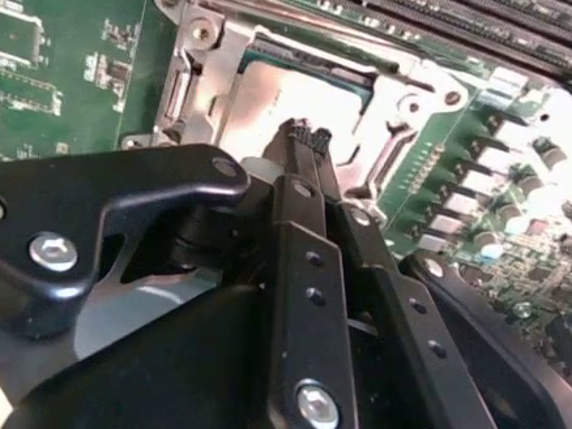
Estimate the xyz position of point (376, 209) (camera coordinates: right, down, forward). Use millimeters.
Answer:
(34, -2, 197)

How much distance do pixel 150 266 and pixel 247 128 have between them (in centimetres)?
7.4

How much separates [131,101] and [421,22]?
0.315 ft

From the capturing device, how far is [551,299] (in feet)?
0.749

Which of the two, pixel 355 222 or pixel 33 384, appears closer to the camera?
pixel 33 384

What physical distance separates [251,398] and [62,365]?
1.02 inches

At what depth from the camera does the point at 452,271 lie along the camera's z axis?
0.405 ft

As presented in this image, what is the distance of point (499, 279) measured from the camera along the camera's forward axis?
0.222 metres

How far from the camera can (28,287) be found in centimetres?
6.5

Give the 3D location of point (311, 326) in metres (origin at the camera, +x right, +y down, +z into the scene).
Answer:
(0.004, 0.016, 0.077)

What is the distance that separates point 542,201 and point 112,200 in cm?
15.6

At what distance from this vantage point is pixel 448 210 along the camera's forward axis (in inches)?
7.55

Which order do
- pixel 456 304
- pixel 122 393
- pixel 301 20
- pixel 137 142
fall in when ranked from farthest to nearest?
pixel 137 142, pixel 301 20, pixel 456 304, pixel 122 393

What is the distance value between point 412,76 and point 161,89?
81 millimetres

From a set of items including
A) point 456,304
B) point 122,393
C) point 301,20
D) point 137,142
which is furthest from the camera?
point 137,142

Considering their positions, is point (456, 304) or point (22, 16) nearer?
point (456, 304)

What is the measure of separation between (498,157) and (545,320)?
10.1 centimetres

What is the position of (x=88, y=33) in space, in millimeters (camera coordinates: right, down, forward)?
(-62, -57, 157)

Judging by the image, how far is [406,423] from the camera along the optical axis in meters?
0.077

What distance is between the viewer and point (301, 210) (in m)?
0.112

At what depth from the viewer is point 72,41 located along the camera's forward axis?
0.158 m

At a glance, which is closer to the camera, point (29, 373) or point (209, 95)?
point (29, 373)

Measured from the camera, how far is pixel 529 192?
0.183 meters
